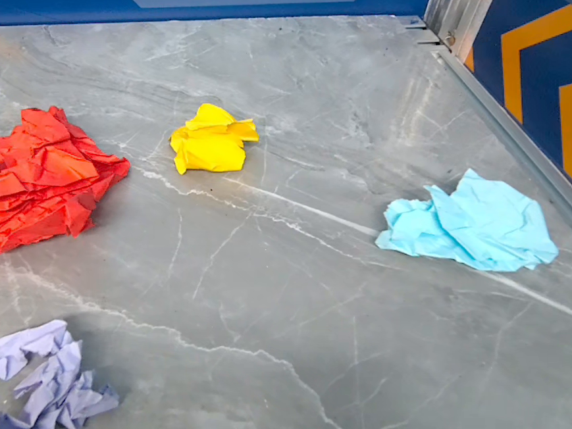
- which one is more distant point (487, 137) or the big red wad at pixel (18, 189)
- Point (487, 137).
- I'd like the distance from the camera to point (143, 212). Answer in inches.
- 9.4in or so.
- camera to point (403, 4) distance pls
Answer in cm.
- The camera is 48.2cm from point (403, 4).
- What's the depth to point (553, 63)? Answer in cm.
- I'd estimate 39.6cm.
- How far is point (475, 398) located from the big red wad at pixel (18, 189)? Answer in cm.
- Roughly 22.5cm.
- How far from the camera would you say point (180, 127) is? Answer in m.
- Roughly 0.292m.
